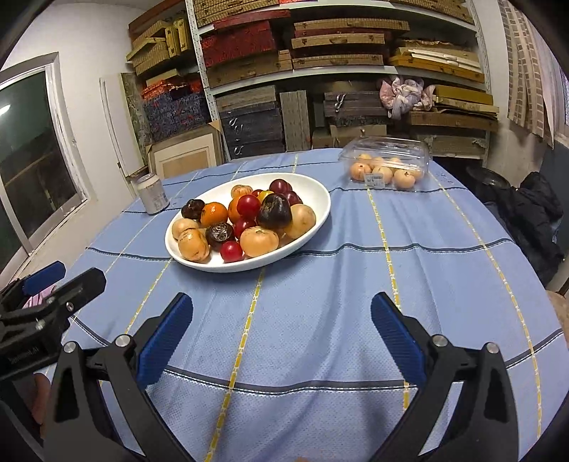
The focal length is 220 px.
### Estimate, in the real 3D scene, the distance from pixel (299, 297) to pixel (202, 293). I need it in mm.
As the crow flies, pixel (299, 297) to pixel (202, 293) is 117 mm.

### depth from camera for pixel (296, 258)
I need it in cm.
The distance from the camera to pixel (296, 258) is 27 cm.

